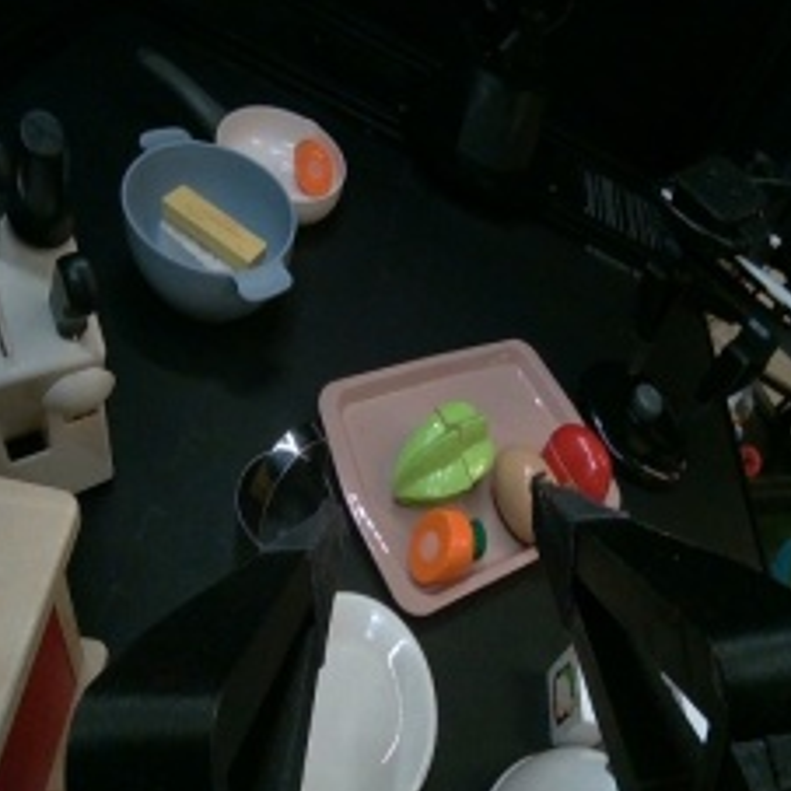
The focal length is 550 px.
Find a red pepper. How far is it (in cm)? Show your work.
Position in the image: (582, 460)
Edges: (548, 442), (610, 473)
Apparent size = √((610 − 548)² + (473 − 442)²) = 69 px
Physical size ≈ 5.4 cm
Distance from the camera = focal length × physical size ÷ apparent size = 550 × 5.4 ÷ 69 = 43.0 cm
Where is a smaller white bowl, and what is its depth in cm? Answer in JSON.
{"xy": [288, 162], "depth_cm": 59.6}
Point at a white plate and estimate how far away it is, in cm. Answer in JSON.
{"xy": [372, 694], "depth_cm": 33.5}
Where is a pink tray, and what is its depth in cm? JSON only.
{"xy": [358, 421], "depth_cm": 45.5}
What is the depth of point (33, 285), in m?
0.298
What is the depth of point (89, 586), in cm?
32.5
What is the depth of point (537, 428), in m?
0.521
